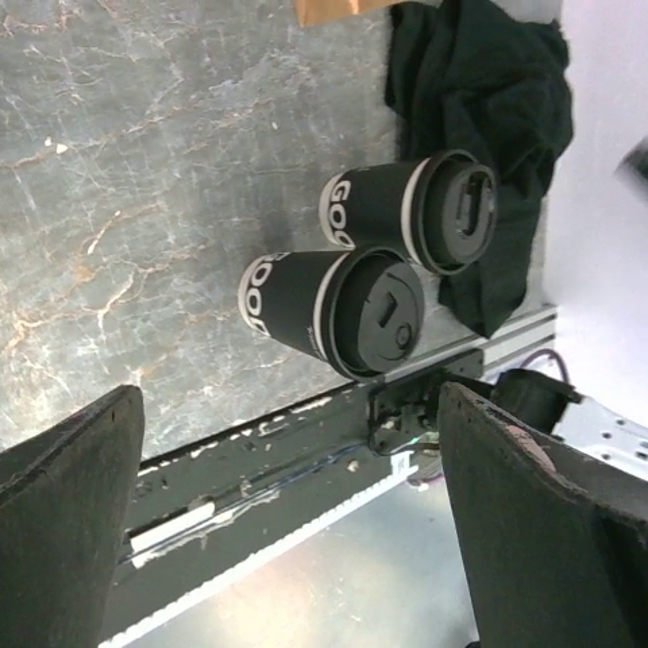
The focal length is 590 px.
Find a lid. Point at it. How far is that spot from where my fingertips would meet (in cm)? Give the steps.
Where the fingertips would meet: at (287, 399), depth ≈ 14.9 cm
Lid: at (380, 309), depth ≈ 35.6 cm
Forward = object depth - fingertip depth = 35.6 - 14.9 = 20.7 cm
Right of the fingertips ≈ 5.3 cm
Down from the fingertips ≈ -2.8 cm
Total distance = √(forward² + right² + down²) = √(20.7² + 5.3² + (-2.8)²) = 21.6 cm
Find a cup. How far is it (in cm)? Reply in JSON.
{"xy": [335, 303], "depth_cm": 35.2}
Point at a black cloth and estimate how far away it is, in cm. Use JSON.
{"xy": [478, 95], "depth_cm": 53.6}
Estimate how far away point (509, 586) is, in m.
0.100
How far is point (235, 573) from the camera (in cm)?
48.0
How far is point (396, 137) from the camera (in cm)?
52.9
